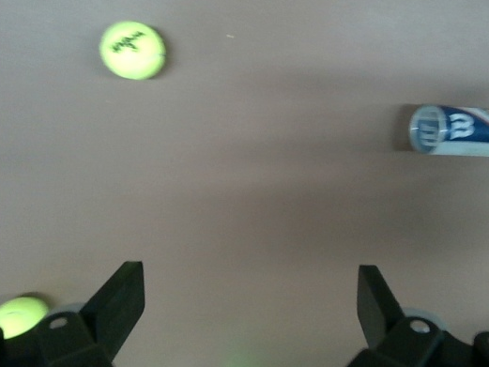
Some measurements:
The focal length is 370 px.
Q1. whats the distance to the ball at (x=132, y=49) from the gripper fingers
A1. 341 mm

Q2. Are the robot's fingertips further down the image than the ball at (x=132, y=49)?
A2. yes

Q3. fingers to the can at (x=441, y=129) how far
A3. 417 mm

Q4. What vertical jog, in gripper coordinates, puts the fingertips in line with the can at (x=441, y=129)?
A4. up by 57 mm

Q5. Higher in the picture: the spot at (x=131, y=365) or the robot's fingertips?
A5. the robot's fingertips

